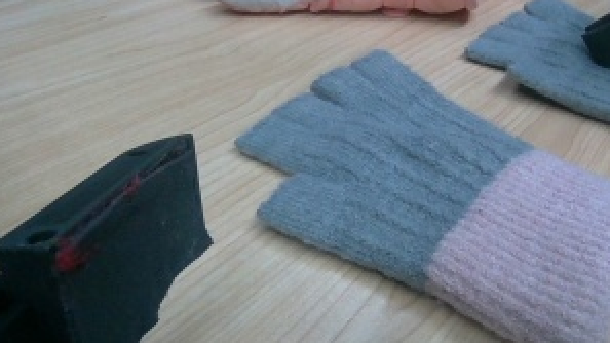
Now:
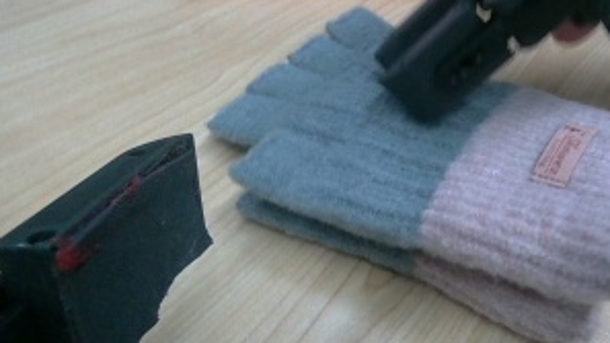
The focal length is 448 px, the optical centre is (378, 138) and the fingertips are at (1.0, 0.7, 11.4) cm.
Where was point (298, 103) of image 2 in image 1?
[320, 133]
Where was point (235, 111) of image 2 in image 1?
[260, 132]
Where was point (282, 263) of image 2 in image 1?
[306, 279]
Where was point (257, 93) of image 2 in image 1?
[282, 118]
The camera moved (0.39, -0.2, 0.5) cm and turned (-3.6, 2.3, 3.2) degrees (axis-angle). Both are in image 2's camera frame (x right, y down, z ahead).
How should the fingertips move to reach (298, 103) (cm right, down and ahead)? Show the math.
Match in image 1: (320, 133)
Lens distortion: small
Without the rotation = (320, 133) rotated by (3.6, -2.3, -3.2) degrees = (300, 108)
Shift in y = 108 - 103 = 5 px, too small to triangulate
Depth: about 17.6 cm
Right of the camera = (x - centre x) * depth / focal length = (298 - 378) * 17.6 / 448 = -3.1 cm
Down from the camera = (y - centre y) * depth / focal length = (103 - 138) * 17.6 / 448 = -1.4 cm
From the fingertips = (right, down, depth) - fingertips = (-3.1, -1.4, 17.6) - (1.0, 0.7, 11.4) = (-4.1, -2.1, 6.2) cm
If I closed now, would that point be between the fingertips? no
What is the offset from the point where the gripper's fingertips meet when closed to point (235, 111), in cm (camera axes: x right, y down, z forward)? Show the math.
Match in image 1: (260, 132)
Lens distortion: small, but the parallax is too slight for a reliable depth
Depth: about 17.8 cm
Right of the camera = (x - centre x) * depth / focal length = (235 - 378) * 17.8 / 448 = -5.7 cm
Down from the camera = (y - centre y) * depth / focal length = (111 - 138) * 17.8 / 448 = -1.1 cm
From the fingertips = (right, down, depth) - fingertips = (-5.7, -1.1, 17.8) - (1.0, 0.7, 11.4) = (-6.7, -1.8, 6.4) cm
If I closed now, would that point be between the fingertips? no
